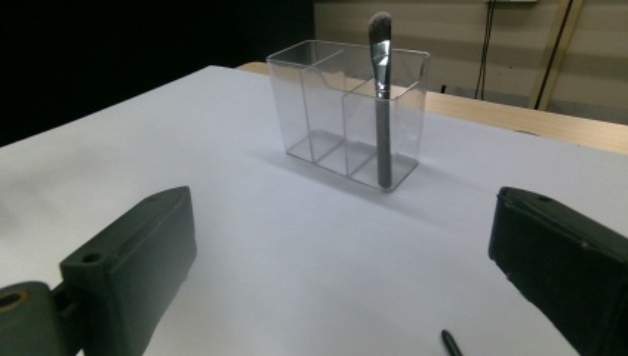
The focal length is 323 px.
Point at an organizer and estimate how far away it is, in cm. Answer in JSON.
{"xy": [348, 111], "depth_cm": 24.9}
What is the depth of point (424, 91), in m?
0.250
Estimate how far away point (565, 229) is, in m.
0.065
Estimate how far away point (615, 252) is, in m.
0.055
